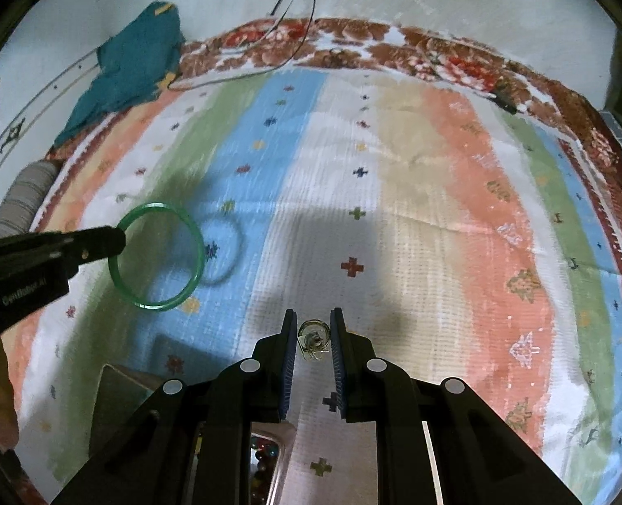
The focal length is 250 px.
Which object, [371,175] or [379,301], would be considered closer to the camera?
[379,301]

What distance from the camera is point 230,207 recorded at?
10.49 inches

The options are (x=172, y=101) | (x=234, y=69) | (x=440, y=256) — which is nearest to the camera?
(x=440, y=256)

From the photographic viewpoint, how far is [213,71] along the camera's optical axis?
1.659 feet

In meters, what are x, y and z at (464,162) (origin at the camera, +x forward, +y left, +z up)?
(0.285, -0.208, 0.125)

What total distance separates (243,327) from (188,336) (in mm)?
55

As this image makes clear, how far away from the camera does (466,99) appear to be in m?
0.387

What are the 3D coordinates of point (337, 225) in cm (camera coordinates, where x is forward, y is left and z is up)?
(24.1, -2.5, 2.6)

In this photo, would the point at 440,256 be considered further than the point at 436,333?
Yes

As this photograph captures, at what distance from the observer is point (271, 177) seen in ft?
0.925

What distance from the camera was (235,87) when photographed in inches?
16.85

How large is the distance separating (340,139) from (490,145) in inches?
10.10

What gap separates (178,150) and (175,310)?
260 mm

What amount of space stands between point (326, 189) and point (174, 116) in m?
0.375

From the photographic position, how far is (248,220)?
0.254 metres

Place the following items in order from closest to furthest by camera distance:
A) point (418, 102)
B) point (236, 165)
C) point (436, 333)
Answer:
point (436, 333) → point (236, 165) → point (418, 102)

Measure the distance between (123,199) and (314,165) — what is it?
10.89 inches

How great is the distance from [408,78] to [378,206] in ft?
1.339

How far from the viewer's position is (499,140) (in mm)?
319

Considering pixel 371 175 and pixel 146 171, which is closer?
pixel 371 175

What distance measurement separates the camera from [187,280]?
0.227m

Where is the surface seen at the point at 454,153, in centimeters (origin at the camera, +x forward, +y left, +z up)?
(29.4, -19.9, 14.0)

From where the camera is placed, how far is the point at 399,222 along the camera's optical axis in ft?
0.779
